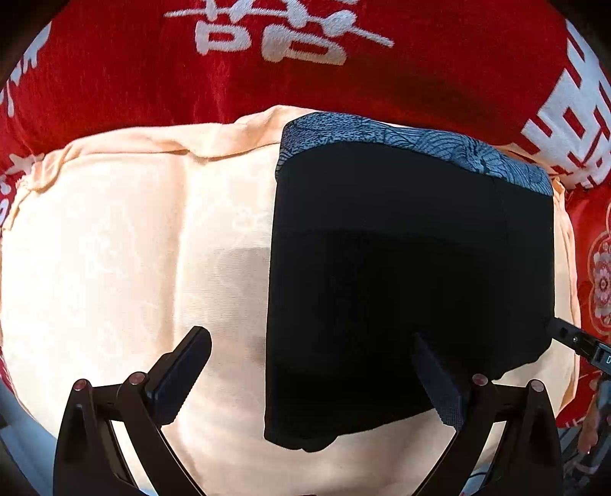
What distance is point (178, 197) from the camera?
0.191 m

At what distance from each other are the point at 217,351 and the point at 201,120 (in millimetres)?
239

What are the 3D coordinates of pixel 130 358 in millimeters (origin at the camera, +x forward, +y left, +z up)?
(169, 172, -98)

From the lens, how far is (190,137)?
0.623ft

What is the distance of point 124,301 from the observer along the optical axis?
174 millimetres

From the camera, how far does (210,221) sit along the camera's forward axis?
19.1 centimetres

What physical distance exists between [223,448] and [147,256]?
201 mm

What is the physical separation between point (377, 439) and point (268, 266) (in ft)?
0.644

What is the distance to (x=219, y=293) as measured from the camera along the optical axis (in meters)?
0.186

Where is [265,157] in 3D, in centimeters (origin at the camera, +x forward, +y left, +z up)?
(20.3, 3.7, 9.4)

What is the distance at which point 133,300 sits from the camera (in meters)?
0.176

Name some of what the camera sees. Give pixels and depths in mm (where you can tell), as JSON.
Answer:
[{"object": "black pants", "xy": [401, 274]}, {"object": "grey-blue patterned waistband", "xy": [419, 144], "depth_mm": 192}, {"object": "peach cloth", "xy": [134, 247], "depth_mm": 181}]

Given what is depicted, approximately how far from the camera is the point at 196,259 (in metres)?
0.187

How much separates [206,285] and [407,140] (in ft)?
0.752

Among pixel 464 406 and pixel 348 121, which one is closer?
pixel 464 406

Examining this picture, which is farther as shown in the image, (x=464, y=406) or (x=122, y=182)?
(x=122, y=182)

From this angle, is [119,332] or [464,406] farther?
[119,332]

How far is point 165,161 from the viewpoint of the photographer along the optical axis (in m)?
0.193
